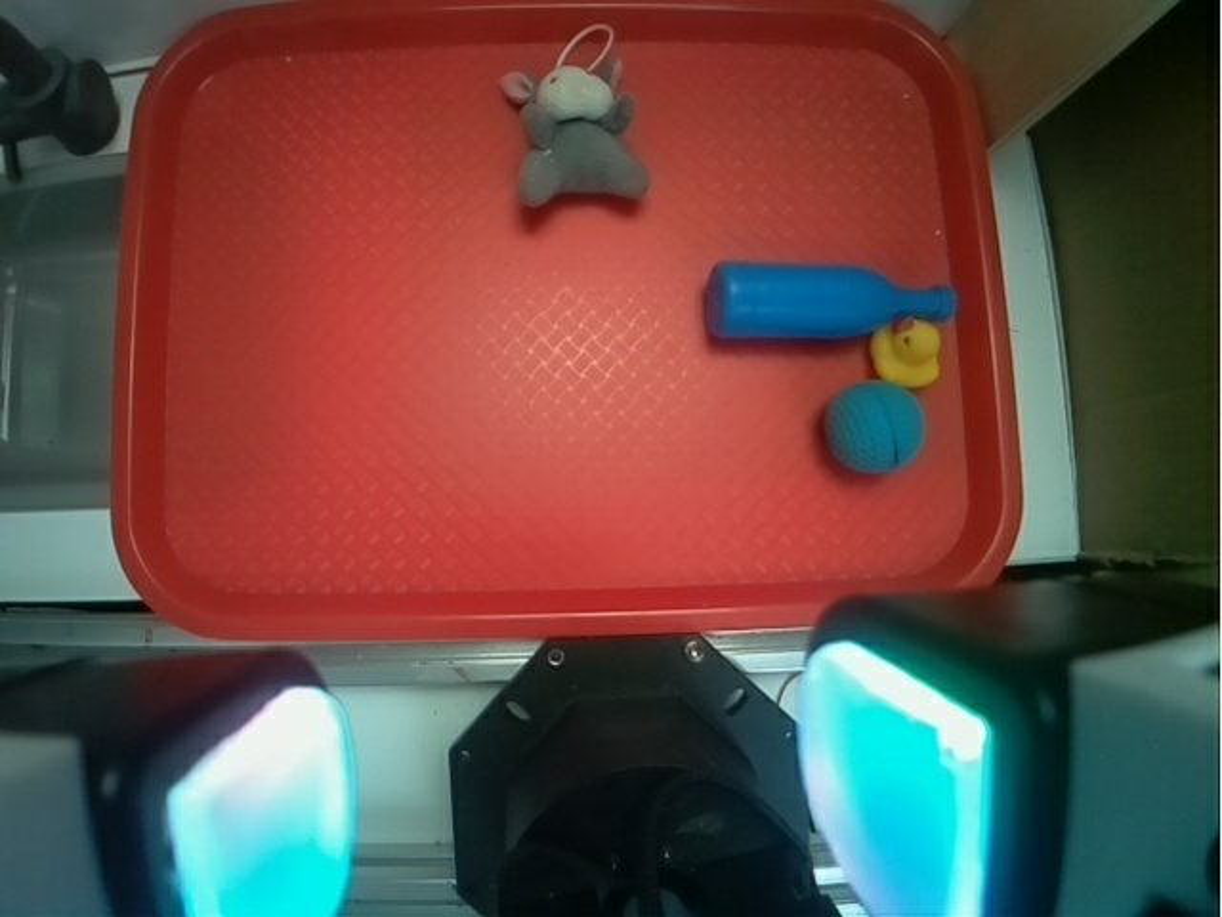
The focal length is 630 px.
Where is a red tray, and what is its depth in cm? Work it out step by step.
Location: (459, 419)
Edge pixels: (119, 319), (1003, 319)
Apparent size = 1003 - 119 = 884 px
True size ≈ 41.4 cm
Depth = focal length · true size / apparent size = 630 · 41.4 / 884 = 29.5 cm
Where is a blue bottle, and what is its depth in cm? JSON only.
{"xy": [810, 300], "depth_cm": 27.1}
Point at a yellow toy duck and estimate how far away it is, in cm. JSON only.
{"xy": [909, 354], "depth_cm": 27.6}
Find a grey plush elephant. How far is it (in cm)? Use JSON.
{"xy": [573, 136], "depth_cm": 26.9}
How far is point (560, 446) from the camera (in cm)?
29.3
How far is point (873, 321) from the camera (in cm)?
27.6
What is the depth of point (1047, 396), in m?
0.311
